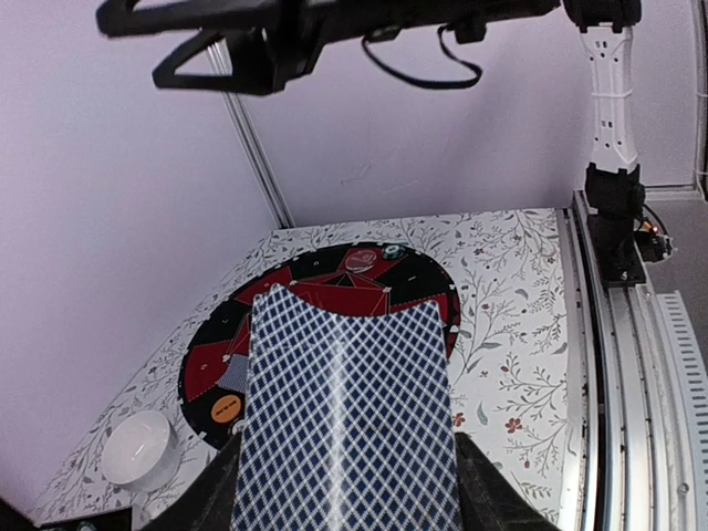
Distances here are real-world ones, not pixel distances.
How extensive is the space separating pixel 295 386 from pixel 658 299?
522 millimetres

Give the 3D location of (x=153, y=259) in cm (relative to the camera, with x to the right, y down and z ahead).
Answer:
(-39.2, -0.2, 67.9)

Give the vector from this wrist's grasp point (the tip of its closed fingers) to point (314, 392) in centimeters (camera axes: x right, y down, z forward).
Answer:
(-1.0, -1.7, 0.2)

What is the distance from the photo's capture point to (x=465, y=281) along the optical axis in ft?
1.867

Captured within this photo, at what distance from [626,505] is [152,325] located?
0.783 meters

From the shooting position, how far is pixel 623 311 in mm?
402

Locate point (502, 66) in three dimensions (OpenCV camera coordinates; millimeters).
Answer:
(288, -368, 614)

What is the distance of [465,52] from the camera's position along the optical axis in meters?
0.624

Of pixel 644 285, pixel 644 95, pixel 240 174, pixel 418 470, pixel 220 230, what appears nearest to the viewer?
pixel 418 470

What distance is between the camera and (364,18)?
0.554 feet

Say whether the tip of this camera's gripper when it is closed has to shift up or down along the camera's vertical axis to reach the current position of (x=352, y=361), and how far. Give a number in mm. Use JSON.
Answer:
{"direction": "up", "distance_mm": 23}

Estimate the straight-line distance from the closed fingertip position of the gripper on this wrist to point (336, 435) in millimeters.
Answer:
11

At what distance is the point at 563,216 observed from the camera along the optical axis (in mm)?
641

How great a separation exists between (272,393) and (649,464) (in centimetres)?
37.6

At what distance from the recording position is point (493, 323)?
476mm

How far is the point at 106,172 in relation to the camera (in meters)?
0.581

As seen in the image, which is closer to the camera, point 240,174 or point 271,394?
point 271,394

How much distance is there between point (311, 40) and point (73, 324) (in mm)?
615

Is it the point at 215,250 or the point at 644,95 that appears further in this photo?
the point at 215,250

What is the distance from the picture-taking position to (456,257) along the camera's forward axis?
63.2cm

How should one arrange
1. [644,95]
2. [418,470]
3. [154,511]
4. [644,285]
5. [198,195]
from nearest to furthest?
[418,470], [154,511], [644,285], [644,95], [198,195]

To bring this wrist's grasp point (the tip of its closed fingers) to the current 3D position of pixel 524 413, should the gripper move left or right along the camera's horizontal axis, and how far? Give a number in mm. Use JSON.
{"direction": "right", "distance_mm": 185}

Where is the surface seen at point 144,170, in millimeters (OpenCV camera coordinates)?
(-408, -177, 655)

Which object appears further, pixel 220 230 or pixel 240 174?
pixel 240 174

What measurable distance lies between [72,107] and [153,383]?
51.6 cm

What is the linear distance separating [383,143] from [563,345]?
573 millimetres

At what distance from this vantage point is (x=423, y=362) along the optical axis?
0.102 metres
